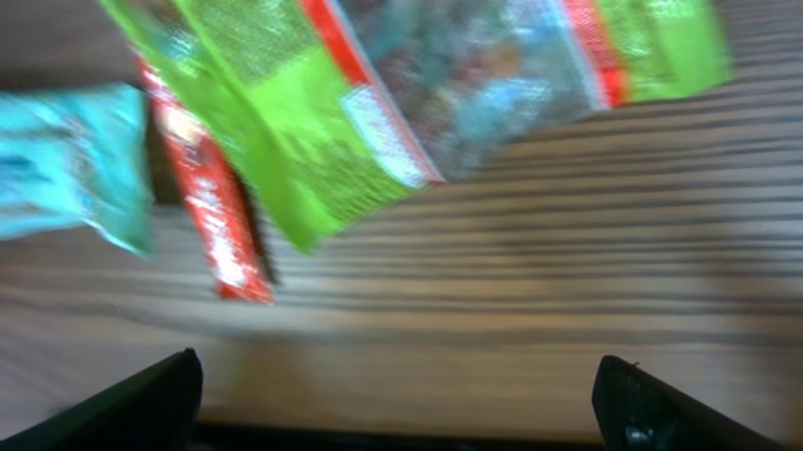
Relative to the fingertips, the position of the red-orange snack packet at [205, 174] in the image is higher.
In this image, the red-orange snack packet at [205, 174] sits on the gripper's left.
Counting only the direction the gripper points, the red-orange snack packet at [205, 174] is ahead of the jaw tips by 11.5cm.
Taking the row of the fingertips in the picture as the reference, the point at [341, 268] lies above it.
